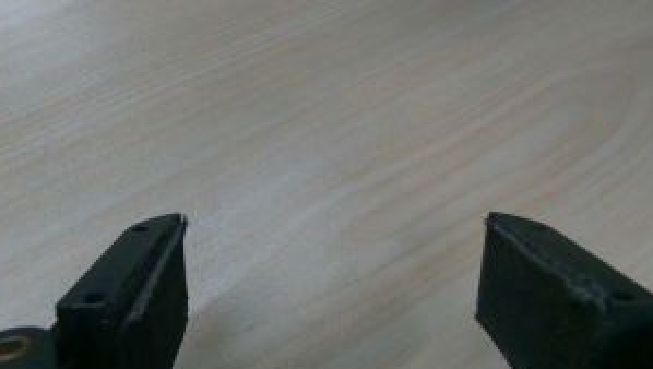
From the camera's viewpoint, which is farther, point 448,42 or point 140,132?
point 448,42

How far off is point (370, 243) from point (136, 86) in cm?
8.8

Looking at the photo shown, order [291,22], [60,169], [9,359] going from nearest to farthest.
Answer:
[9,359] → [60,169] → [291,22]

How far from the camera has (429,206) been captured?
142 mm

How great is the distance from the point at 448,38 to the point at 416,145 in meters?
0.051

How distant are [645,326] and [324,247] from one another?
0.079 meters

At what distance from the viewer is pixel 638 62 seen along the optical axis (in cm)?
18.5

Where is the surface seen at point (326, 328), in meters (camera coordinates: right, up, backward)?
(0.000, -0.037, -0.120)

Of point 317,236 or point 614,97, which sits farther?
point 614,97

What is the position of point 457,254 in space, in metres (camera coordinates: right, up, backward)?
(0.037, -0.020, -0.135)

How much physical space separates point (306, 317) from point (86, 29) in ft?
0.397

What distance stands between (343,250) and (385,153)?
0.116ft

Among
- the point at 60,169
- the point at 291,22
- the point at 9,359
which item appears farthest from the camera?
the point at 291,22

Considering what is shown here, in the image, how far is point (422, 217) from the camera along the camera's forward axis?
0.458ft

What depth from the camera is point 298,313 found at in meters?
0.120

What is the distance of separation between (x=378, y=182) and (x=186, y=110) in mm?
63

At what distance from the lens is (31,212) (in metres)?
0.123

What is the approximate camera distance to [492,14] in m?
0.187

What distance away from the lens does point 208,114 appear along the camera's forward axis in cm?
14.7

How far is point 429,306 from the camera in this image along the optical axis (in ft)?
0.415

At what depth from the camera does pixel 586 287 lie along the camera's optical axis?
2.67 inches

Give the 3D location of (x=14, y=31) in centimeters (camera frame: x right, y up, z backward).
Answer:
(-10.4, 5.1, -15.3)

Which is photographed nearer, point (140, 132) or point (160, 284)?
point (160, 284)
